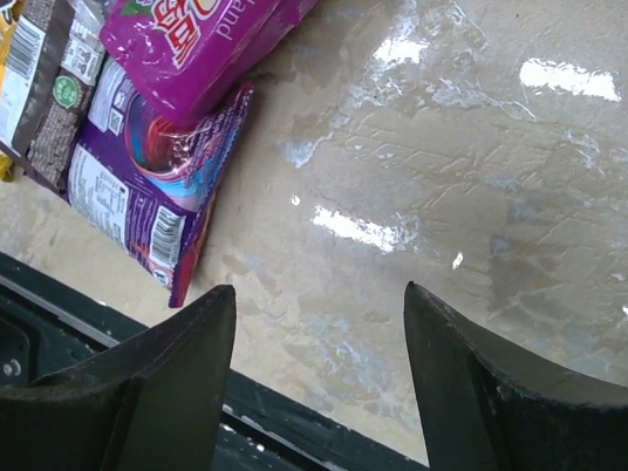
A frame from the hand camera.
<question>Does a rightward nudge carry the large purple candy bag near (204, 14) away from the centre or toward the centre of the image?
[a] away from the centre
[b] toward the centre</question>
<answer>[b]</answer>
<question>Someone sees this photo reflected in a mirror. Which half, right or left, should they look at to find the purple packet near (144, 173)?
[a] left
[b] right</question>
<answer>[b]</answer>
